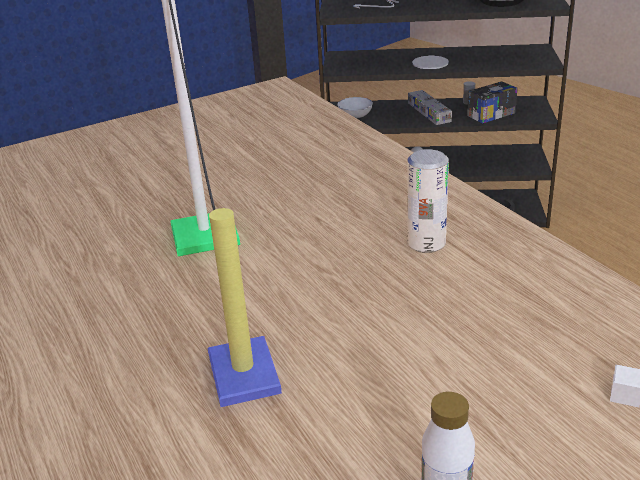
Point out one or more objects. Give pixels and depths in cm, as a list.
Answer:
- bottle (448, 440): 63.0 cm

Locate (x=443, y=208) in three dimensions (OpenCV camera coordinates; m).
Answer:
(0.163, -0.042, 1.038)

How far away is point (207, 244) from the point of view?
1098 mm

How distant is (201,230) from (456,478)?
0.595 m

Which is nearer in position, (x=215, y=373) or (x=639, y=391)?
(x=639, y=391)

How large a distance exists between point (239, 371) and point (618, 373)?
399 millimetres

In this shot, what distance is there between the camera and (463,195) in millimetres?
1200

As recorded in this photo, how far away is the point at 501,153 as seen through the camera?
239.6 centimetres

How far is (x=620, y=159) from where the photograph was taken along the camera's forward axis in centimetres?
269.8

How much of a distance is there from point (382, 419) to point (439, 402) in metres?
0.187

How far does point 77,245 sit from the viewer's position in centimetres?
113.9

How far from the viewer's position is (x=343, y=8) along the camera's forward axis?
84.02 inches

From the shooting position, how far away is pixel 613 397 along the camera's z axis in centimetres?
80.7

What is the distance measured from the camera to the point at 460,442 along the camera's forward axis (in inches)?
24.86

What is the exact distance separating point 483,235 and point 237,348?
1.397 feet

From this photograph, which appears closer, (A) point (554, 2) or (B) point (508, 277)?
(B) point (508, 277)

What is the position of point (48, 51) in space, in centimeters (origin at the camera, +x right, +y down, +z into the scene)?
(-95.2, -66.1, 275.5)
